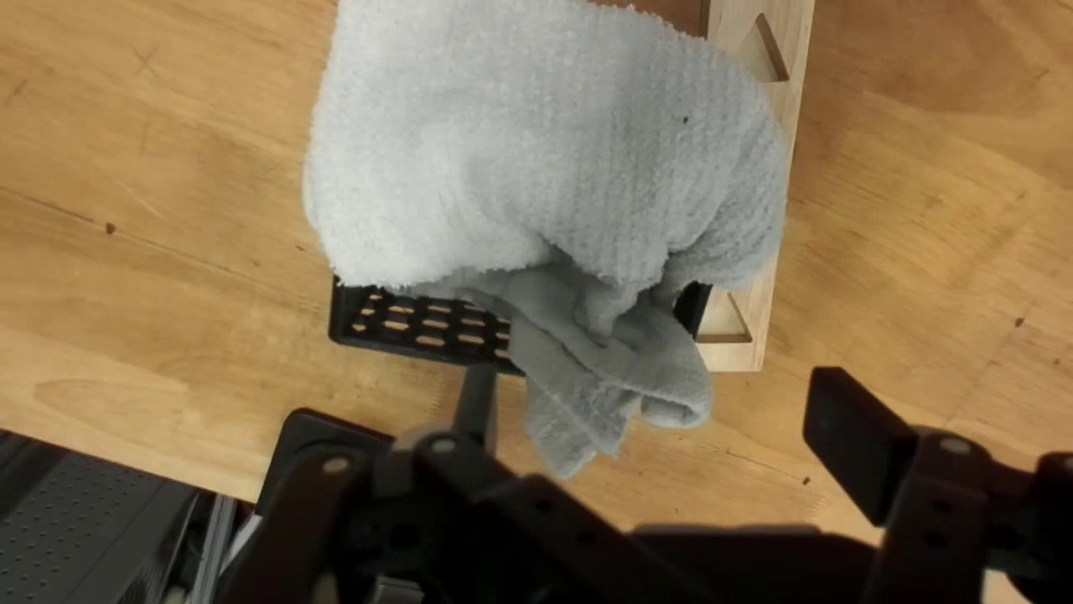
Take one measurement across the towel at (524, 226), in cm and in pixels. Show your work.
Actual span ≈ 14.8 cm
Edge pixels: (303, 174), (747, 279)
Span in pixels = sqrt((747 - 303)^2 + (279 - 174)^2) = 456 px
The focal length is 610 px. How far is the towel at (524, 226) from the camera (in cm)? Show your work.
Depth = focal length * actual span / span in pixels = 610 * 14.8 / 456 = 19.8 cm
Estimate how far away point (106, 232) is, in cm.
33.6
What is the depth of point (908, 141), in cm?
34.0
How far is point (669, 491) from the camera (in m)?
0.41
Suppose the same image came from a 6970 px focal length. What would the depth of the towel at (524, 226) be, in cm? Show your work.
Depth = focal length * actual span / span in pixels = 6970 * 14.8 / 456 = 226.2 cm
